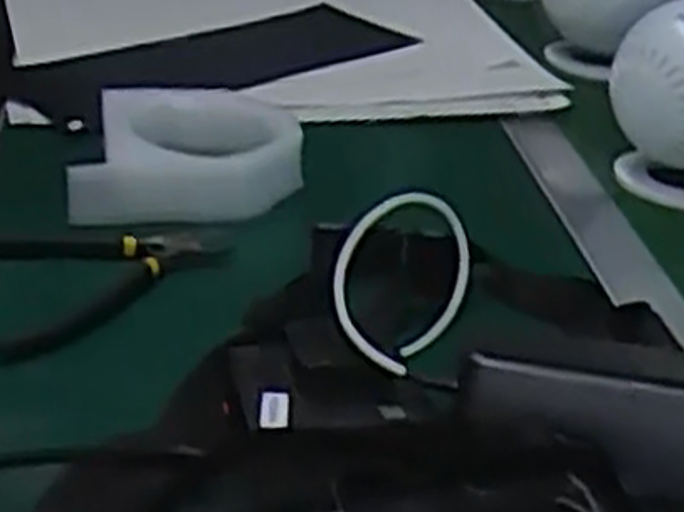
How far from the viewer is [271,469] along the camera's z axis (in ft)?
1.544

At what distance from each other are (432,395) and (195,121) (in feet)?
1.112

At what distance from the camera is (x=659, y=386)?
0.480m

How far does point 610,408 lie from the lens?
477 millimetres

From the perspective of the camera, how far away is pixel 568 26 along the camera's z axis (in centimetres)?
106.1

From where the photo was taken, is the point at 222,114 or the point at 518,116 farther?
the point at 518,116

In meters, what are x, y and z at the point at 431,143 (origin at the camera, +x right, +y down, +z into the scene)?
(0.062, -0.079, 0.874)

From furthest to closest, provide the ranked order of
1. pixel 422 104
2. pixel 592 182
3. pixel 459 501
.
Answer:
pixel 592 182 → pixel 422 104 → pixel 459 501

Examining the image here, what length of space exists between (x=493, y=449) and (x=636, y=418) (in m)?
0.056

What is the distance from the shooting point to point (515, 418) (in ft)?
1.586

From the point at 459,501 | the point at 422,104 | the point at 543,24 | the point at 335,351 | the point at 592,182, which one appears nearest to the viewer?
the point at 459,501

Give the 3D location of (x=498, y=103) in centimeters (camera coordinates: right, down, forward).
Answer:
(11.4, -11.2, 91.1)

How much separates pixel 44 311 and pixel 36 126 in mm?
253

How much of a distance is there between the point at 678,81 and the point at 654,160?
2.89 inches

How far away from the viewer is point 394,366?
510 mm

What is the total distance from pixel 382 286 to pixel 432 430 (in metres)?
0.184

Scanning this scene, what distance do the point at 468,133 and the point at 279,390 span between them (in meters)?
0.393

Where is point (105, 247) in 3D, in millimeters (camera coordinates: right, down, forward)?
(-129, -5, 682)

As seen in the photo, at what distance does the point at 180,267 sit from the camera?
0.687 metres

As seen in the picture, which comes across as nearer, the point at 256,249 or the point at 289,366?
the point at 289,366

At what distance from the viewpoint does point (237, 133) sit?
75.2 centimetres

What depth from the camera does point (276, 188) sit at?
749 millimetres

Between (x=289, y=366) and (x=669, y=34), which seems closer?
(x=289, y=366)
